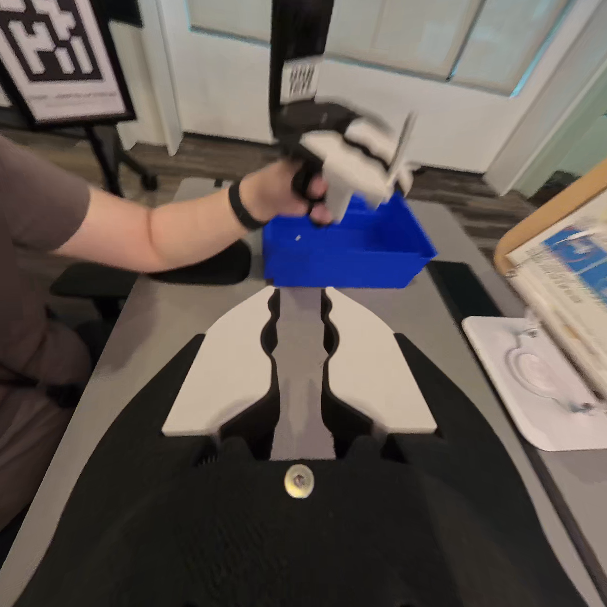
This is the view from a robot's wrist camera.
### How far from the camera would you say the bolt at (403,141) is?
About 15.9 cm

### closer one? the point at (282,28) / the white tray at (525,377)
The point at (282,28)

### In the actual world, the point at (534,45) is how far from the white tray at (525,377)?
About 338.7 cm

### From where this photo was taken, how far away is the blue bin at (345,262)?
About 42.9 cm

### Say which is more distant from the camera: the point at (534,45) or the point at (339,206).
The point at (534,45)

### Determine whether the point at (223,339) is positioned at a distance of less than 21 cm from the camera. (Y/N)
Y

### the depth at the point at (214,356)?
About 8.5 cm

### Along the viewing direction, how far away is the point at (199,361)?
About 8.3 cm

